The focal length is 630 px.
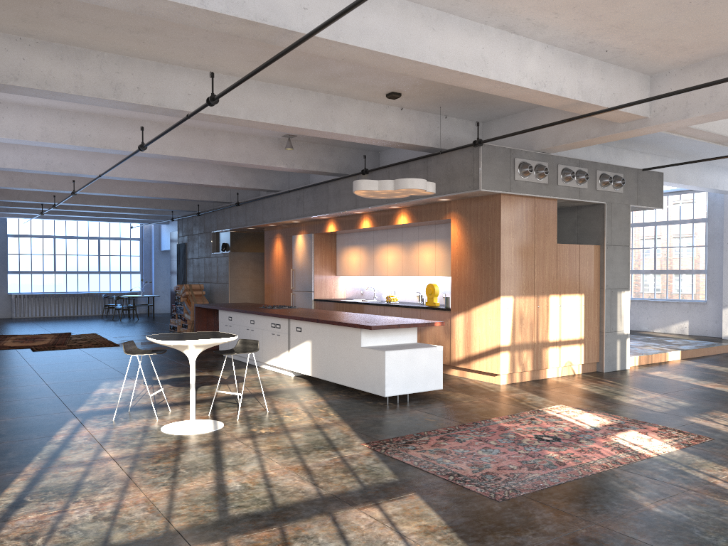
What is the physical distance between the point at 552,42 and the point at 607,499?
451 centimetres

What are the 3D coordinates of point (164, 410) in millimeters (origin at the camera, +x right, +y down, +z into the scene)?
(-2621, 1435, 7299)

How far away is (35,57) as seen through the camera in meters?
6.39

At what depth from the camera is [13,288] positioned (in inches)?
893

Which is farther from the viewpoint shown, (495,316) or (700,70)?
(495,316)

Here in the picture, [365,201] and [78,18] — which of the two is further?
[365,201]

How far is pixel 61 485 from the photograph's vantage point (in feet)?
15.5

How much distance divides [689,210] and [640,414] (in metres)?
10.9

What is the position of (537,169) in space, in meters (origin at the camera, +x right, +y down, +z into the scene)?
(2.11, -1.68, 9.04)

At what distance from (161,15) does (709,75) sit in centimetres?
574

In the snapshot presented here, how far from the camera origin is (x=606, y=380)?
933 centimetres

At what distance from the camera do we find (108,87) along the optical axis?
6788 millimetres

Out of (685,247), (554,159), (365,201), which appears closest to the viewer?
(554,159)

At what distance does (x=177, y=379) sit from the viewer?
945cm

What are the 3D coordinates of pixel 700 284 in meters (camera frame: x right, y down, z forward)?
(7.88, -0.07, 16.01)

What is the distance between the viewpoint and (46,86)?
645 centimetres

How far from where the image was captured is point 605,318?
1010 centimetres

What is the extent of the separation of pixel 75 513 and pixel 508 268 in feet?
20.8

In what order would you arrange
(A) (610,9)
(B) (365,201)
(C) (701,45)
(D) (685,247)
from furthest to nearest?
(D) (685,247) > (B) (365,201) > (C) (701,45) > (A) (610,9)

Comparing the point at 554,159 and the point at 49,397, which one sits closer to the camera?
the point at 49,397

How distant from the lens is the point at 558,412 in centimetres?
709

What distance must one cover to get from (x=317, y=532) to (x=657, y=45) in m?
5.82

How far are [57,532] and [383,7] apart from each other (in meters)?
4.60
